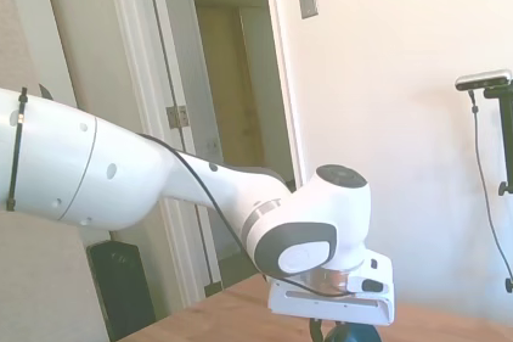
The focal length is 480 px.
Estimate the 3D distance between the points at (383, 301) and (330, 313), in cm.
8.8
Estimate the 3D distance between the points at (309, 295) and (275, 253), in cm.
16.9
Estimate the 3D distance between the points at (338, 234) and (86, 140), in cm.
31.5
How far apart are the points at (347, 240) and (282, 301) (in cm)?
17.2
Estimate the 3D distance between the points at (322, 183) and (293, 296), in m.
0.213
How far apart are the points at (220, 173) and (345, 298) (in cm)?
26.4
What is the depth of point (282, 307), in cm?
74.9
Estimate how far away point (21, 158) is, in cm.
40.3
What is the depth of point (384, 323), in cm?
74.4
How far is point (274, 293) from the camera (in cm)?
73.5
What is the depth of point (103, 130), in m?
0.451
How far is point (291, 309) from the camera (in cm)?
74.9
